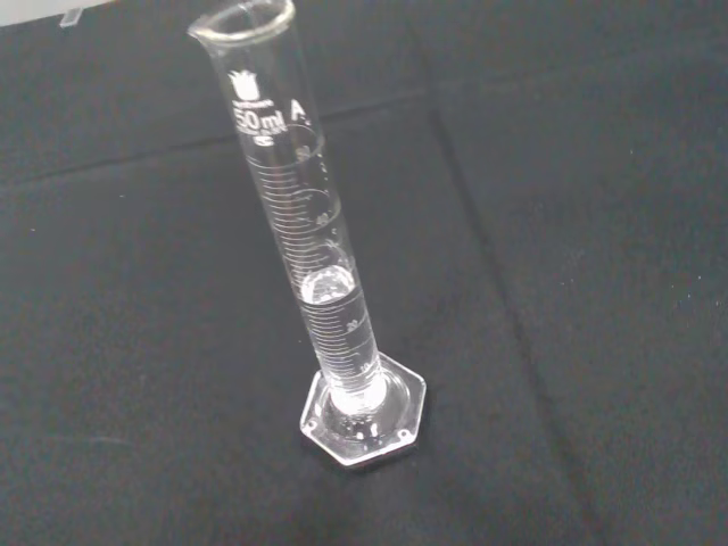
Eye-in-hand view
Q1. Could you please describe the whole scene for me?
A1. A clear graduated cylinder, partly filled with colourless liquid, stands on a dark, creased surface. The area around it is mostly empty, with a small patch of a lighter background in the top left corner.

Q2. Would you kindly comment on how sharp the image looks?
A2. The image is somewhat soft and grainy, so the finer details are a little blurred.

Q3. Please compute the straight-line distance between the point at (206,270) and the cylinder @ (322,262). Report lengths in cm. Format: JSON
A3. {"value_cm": 19.2}

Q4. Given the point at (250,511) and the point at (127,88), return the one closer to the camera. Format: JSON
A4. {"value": "point at (250,511)"}

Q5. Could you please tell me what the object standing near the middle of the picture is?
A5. It is a clear graduated cylinder with a hexagonal base.

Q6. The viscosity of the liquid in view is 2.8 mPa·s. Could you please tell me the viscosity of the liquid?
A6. The viscosity of the liquid is 2.8 mPa·s.

